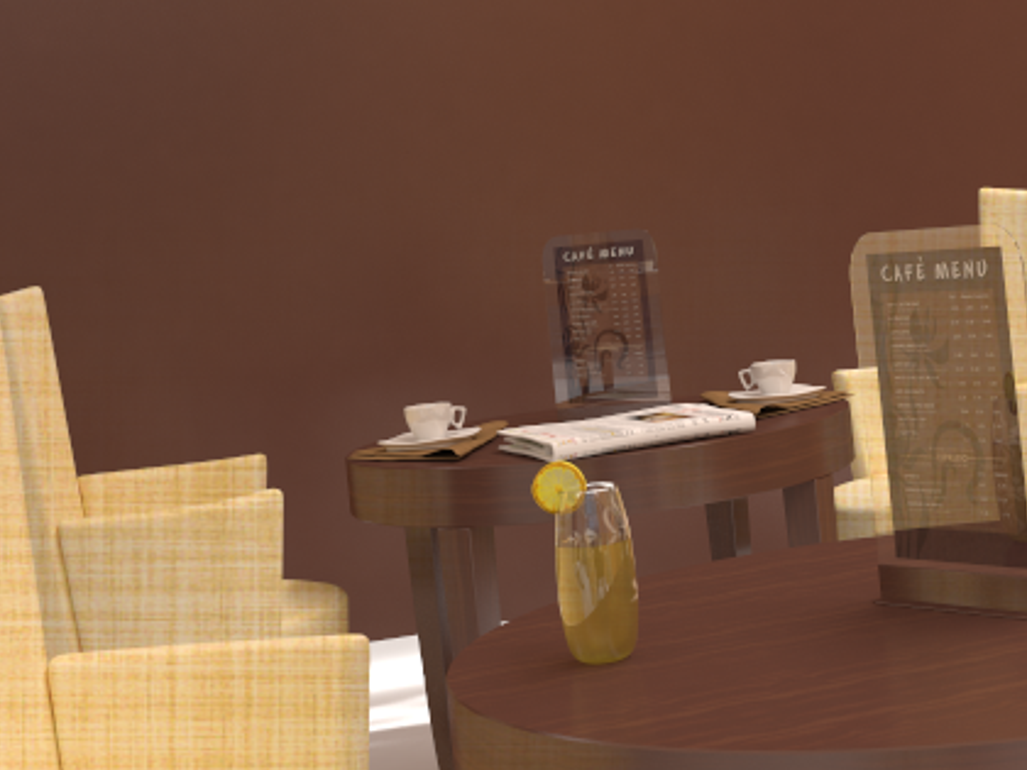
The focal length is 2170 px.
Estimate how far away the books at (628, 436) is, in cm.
350.5
